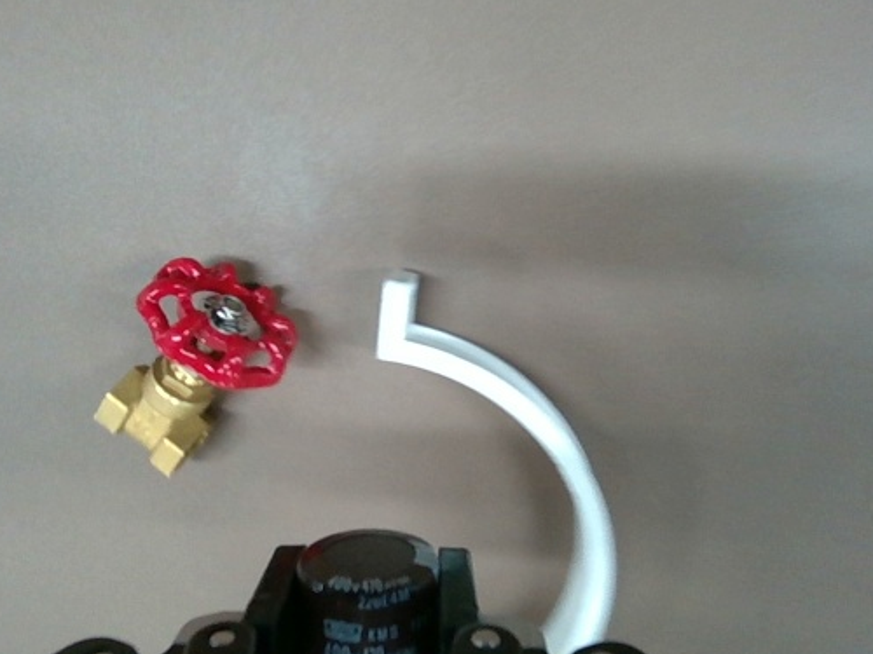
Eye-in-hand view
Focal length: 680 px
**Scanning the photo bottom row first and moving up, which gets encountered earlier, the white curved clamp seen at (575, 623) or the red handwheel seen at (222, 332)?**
the white curved clamp

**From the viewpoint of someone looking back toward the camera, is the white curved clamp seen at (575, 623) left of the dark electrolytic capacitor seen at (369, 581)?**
yes

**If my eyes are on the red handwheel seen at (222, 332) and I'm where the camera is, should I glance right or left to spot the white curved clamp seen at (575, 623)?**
right

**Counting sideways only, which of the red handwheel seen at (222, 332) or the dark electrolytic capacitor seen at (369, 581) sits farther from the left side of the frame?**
the dark electrolytic capacitor

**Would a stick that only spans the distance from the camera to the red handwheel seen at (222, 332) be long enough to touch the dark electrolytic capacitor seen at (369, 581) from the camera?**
yes

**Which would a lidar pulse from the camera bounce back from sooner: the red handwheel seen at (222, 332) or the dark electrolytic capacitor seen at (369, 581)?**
the dark electrolytic capacitor

